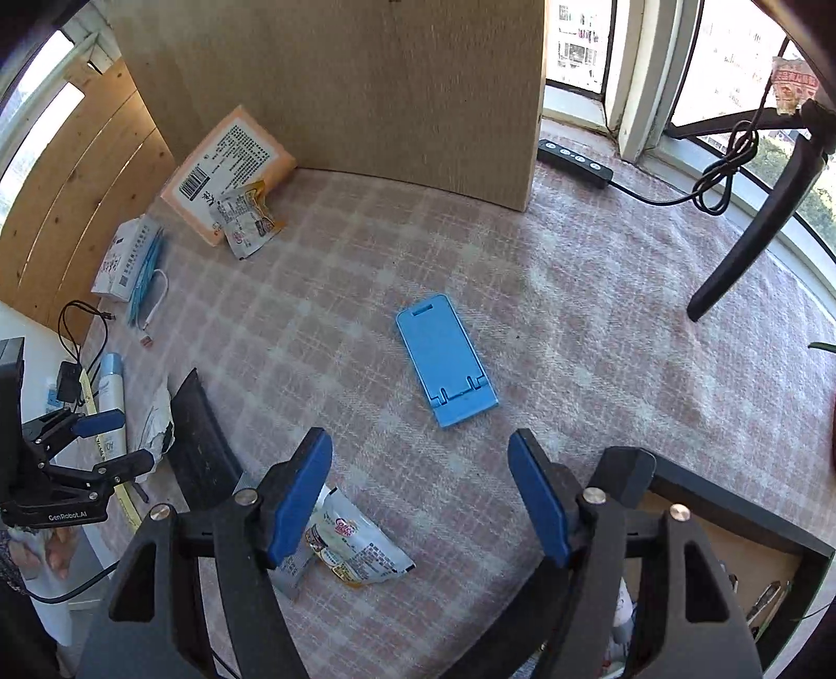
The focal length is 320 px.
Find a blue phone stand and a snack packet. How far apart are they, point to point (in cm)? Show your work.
Blue phone stand: pixel (444, 361), depth ≈ 18.7 cm
Snack packet: pixel (356, 549), depth ≈ 14.9 cm
Offset in the image plane ≈ 11.3 cm
Depth offset = 18.7 - 14.9 = 3.8 cm
Distance = √(offset in the image plane² + depth offset²) = √(11.3² + 3.8²) = 11.9 cm
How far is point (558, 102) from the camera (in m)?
0.213
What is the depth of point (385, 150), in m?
0.211
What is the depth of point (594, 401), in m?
0.166
